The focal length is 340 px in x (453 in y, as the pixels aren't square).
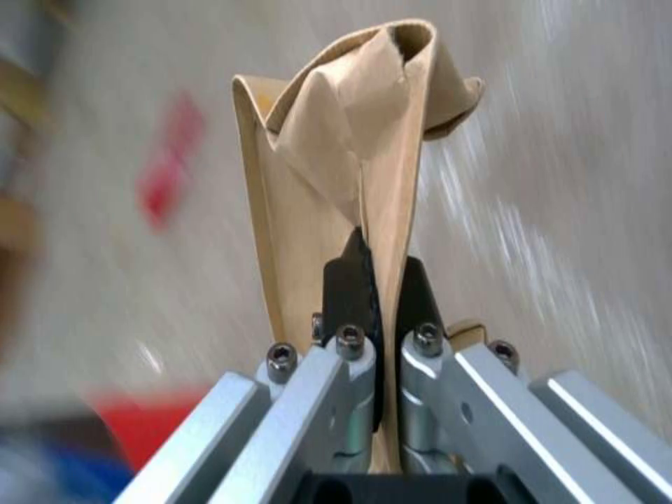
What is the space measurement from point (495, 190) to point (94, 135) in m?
1.23

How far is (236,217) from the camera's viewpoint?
60.1cm

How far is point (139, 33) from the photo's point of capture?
1.01m

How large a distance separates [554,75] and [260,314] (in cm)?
43.8

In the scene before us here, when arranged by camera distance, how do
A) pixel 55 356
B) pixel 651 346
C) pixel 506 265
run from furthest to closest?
pixel 55 356
pixel 506 265
pixel 651 346

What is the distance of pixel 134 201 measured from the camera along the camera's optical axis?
0.84m

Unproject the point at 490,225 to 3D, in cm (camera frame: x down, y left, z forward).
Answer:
(-2.1, -16.0, 35.5)

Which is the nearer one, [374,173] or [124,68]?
[374,173]

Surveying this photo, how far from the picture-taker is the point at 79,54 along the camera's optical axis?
133.1cm

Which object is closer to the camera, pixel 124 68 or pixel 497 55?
pixel 497 55

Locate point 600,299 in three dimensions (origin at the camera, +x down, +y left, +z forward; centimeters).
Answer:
(3.1, -22.8, 29.4)

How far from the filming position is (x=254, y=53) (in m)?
0.65

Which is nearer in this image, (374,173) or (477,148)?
(374,173)

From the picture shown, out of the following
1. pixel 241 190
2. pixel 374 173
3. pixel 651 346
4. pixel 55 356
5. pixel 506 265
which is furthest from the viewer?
pixel 55 356

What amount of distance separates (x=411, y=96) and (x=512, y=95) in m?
0.32

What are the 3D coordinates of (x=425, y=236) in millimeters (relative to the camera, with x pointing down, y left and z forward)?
(-14, -102, 395)

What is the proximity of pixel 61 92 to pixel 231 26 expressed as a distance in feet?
3.75

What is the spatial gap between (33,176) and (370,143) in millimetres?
1864

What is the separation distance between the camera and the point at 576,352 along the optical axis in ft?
0.97

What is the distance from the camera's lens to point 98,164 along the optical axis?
103.1 cm

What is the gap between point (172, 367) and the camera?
2.102ft

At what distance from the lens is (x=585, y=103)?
0.32 metres

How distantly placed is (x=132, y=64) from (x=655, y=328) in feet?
3.99
